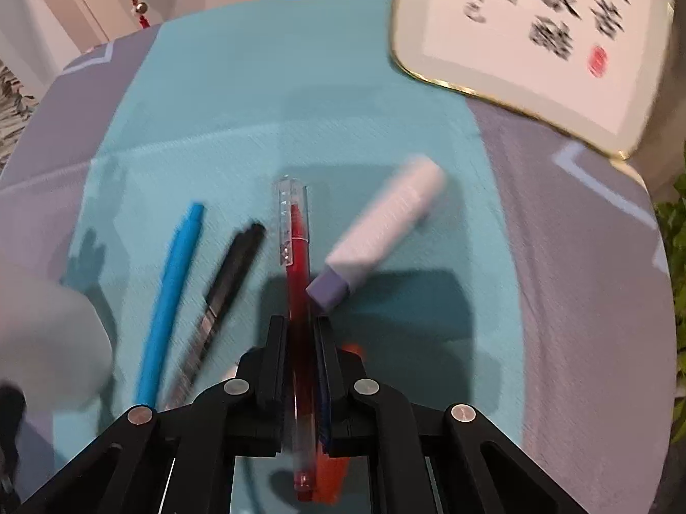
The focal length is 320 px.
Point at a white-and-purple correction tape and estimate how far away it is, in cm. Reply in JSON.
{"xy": [378, 233], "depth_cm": 11.7}
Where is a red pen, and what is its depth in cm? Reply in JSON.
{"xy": [299, 253], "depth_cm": 13.3}
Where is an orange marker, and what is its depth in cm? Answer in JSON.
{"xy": [332, 474], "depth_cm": 9.6}
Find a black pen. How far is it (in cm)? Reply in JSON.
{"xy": [224, 289], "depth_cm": 13.4}
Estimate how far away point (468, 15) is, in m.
0.13
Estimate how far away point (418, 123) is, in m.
0.16
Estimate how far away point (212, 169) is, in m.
0.16
